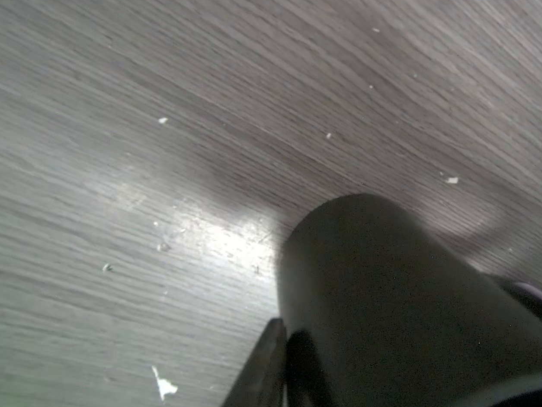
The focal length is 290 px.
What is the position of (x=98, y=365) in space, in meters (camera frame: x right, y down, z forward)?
(-0.075, 0.066, 0.152)

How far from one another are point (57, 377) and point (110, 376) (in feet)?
0.065

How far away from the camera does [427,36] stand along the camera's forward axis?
106 mm

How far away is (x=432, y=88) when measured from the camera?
114 mm

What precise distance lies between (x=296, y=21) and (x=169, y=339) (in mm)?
142

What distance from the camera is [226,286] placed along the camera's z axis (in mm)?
143

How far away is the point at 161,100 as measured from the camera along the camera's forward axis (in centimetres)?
11.1

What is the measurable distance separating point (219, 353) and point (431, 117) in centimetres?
14.7

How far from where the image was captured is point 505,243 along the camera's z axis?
0.484ft

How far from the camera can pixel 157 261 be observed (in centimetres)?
13.5

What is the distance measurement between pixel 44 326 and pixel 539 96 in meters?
0.243

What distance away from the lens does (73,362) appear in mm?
150

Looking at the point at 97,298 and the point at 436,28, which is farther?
the point at 97,298

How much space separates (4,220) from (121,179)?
4.1 cm

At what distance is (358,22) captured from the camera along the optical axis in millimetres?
103

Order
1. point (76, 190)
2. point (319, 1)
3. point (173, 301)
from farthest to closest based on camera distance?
point (173, 301)
point (76, 190)
point (319, 1)

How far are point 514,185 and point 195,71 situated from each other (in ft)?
0.537

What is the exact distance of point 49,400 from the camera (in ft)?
0.513

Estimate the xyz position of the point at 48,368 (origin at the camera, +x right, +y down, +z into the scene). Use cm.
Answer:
(-9.3, 6.5, 15.0)

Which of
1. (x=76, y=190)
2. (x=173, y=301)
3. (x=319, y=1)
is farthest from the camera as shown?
(x=173, y=301)

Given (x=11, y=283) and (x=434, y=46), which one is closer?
(x=434, y=46)

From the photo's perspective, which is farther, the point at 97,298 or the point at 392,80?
the point at 97,298

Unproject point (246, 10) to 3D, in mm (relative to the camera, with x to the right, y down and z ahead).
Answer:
(-8, -65, 101)
